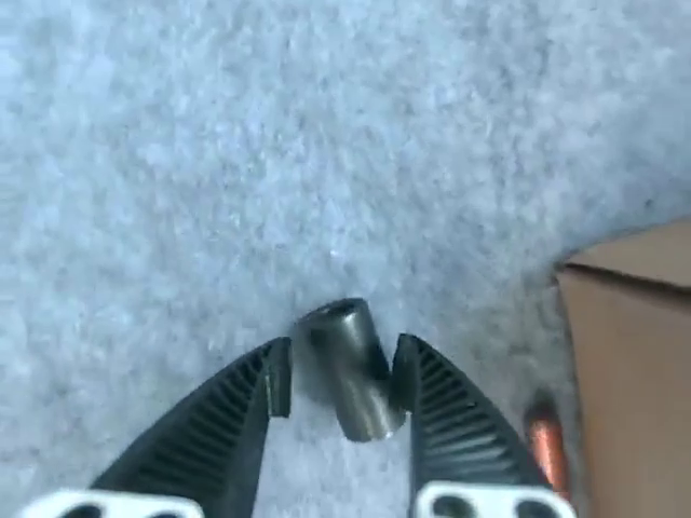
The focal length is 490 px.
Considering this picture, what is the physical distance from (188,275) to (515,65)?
4.17 inches

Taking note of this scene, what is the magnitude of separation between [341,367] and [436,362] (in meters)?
0.023

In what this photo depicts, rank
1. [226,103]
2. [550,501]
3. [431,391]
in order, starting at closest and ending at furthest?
[550,501], [431,391], [226,103]

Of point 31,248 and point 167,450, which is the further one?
point 31,248

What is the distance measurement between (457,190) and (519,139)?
0.022m

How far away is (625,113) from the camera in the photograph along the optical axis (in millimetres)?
139

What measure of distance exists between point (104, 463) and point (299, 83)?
0.392 feet

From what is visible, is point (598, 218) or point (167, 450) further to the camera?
point (598, 218)

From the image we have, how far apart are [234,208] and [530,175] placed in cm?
8.4

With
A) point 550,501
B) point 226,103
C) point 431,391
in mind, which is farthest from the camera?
point 226,103

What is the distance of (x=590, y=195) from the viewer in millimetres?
142

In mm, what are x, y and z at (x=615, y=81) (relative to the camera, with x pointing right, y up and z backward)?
(74, 50, -137)

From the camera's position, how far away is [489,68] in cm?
13.3

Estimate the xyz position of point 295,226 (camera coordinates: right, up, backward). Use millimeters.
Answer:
(-16, 9, -134)

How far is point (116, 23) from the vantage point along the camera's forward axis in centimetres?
12.0

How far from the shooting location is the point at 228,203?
0.131 metres

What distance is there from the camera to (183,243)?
0.131 metres

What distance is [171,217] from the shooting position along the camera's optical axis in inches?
5.11

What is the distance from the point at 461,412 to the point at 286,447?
6.8 cm

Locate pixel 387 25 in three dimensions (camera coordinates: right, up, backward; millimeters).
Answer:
(9, 61, -127)

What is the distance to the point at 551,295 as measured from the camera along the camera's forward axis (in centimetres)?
14.6

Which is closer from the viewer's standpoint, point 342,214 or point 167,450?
point 167,450

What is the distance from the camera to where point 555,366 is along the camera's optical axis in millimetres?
150
